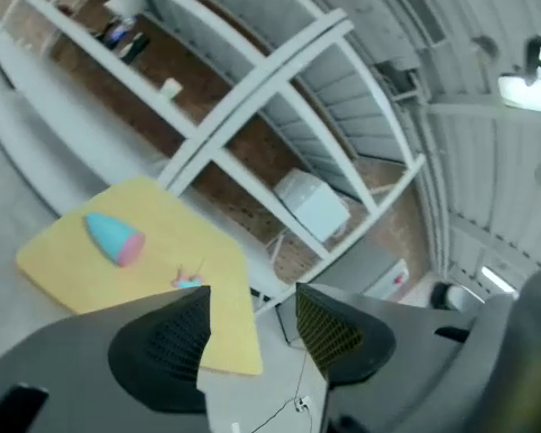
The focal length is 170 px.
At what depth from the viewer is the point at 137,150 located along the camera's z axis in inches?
33.89

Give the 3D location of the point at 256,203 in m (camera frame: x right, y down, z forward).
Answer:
(-0.128, -0.119, 1.565)

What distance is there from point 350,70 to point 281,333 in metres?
2.46

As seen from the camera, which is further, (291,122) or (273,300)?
(273,300)

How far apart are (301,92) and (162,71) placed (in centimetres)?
114.8

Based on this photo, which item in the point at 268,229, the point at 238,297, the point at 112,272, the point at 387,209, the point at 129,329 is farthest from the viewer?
the point at 387,209

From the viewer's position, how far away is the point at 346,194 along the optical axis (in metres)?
1.31

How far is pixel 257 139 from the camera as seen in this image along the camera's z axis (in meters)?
1.31

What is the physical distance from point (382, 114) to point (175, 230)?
1.26 meters

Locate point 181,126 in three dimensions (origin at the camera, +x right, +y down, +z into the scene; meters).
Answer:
(-0.367, -0.375, 0.589)

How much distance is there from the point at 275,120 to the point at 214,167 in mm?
623

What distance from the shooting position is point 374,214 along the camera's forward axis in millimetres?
1050

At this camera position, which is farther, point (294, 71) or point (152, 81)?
point (152, 81)

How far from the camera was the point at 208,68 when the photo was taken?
0.97 meters

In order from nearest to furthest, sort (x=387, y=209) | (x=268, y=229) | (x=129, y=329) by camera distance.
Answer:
(x=129, y=329), (x=268, y=229), (x=387, y=209)

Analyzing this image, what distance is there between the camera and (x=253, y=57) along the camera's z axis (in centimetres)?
53.7

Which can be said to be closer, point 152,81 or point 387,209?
point 152,81

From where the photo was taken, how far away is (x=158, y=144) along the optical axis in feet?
3.66

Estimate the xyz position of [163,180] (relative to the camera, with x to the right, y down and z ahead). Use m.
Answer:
(-0.481, -0.160, 0.665)

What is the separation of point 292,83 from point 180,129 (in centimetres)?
108.9

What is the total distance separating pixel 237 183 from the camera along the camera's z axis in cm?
143.7

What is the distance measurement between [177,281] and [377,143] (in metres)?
1.48

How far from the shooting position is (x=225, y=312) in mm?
462
